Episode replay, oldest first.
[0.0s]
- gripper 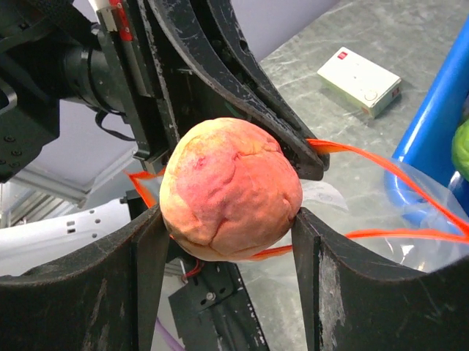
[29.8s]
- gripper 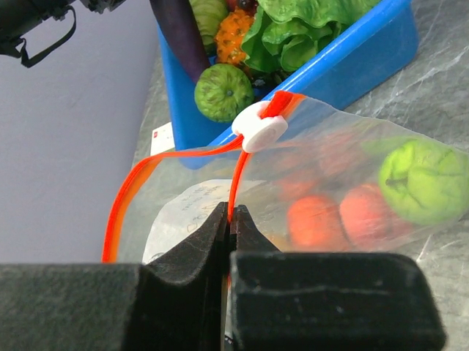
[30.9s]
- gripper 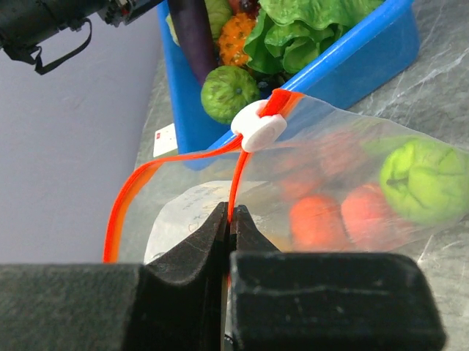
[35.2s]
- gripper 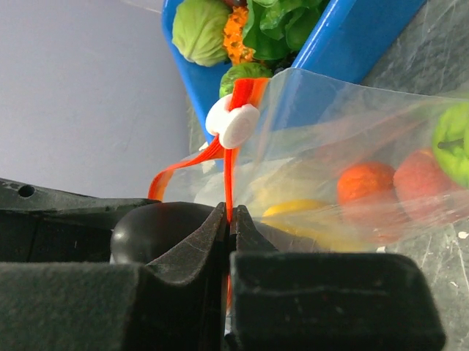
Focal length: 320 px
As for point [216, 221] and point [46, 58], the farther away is point [46, 58].
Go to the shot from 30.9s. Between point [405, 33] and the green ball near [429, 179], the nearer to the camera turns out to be the green ball near [429, 179].
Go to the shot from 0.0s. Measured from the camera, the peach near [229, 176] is 4.7 inches away.
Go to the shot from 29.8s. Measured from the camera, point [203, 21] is 17.3 inches away.
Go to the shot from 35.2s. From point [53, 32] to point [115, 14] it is 6.0 inches.
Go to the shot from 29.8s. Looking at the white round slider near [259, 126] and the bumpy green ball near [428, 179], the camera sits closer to the white round slider.
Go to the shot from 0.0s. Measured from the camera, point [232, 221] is 4.7 inches away.
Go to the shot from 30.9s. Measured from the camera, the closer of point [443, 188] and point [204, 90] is point [443, 188].
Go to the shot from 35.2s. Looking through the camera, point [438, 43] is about 11.4 inches away.
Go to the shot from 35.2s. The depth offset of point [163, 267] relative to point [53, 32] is -24.5 inches.
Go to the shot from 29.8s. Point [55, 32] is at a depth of 25.9 inches.
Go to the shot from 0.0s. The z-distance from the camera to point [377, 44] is 19.3 inches.
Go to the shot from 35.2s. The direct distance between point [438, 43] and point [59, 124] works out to 27.0 inches.
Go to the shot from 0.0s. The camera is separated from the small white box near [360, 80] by 17.4 inches.
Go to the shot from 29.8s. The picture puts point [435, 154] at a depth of 9.2 inches.
